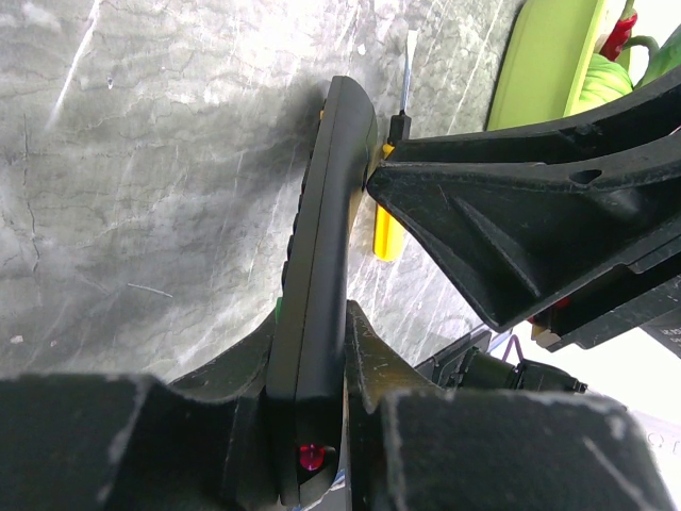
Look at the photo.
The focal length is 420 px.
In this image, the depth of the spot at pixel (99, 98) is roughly 13.5 centimeters.
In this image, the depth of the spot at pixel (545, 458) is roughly 3.1 centimeters.
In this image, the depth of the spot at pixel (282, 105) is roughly 19.8 centimeters.
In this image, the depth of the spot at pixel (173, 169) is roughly 16.3 centimeters.
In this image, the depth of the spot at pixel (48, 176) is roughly 12.9 centimeters.
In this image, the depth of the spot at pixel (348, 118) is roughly 16.9 centimeters.
